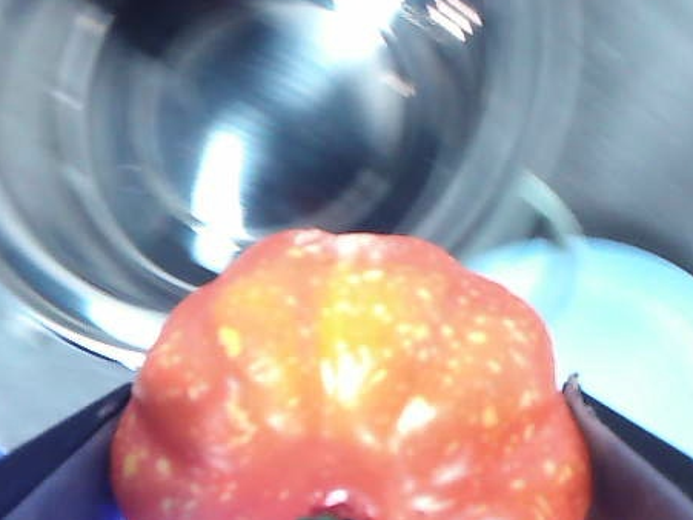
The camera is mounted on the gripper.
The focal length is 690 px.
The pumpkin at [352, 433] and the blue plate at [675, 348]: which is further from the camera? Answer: The farther one is the blue plate.
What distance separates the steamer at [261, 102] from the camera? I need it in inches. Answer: 14.0 inches, roughly.
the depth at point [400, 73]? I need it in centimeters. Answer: 34.8 centimeters, roughly.
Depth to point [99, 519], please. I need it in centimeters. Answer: About 10.5 centimeters from the camera.
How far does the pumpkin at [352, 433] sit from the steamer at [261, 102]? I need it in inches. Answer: It's about 11.3 inches.
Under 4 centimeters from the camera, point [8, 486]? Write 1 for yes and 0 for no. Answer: 0
